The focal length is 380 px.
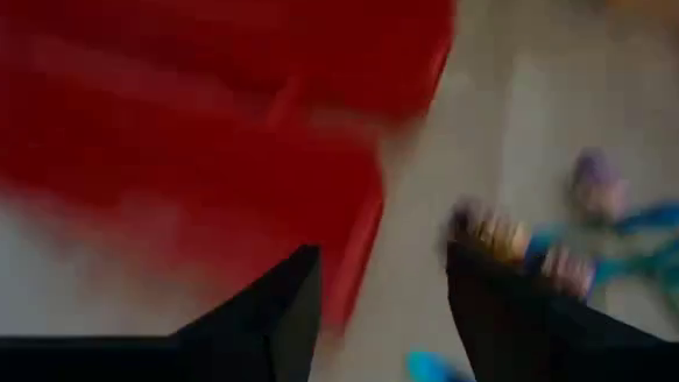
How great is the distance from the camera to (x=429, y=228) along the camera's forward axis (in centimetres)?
31.5

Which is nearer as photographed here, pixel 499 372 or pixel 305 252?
pixel 499 372

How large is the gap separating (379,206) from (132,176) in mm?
227

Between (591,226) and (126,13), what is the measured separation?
451mm

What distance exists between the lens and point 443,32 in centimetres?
36.1

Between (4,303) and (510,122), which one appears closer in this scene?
(4,303)

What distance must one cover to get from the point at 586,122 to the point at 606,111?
32 mm

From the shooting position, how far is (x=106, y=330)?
0.890 ft

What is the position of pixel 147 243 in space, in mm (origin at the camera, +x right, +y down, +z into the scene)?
(-155, 43, 306)

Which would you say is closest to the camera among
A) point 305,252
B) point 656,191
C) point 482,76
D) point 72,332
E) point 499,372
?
point 499,372

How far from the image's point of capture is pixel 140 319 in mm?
275

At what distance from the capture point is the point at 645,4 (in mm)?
448

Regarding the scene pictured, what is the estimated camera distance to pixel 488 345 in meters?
0.080

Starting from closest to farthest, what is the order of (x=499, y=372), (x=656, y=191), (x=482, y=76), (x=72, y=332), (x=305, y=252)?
(x=499, y=372) < (x=305, y=252) < (x=72, y=332) < (x=656, y=191) < (x=482, y=76)

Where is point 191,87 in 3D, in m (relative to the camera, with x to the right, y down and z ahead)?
(-0.152, -0.106, 0.391)

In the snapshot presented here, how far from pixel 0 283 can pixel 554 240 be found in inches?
17.27

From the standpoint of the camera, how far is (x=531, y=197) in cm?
33.1

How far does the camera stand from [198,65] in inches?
14.39

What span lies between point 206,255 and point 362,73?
19.8 centimetres

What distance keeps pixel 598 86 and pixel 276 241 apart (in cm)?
38.5

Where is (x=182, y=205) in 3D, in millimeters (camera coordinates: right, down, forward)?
(-134, 12, 324)

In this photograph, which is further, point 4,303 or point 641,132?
point 641,132

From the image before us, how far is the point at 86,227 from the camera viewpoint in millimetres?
315
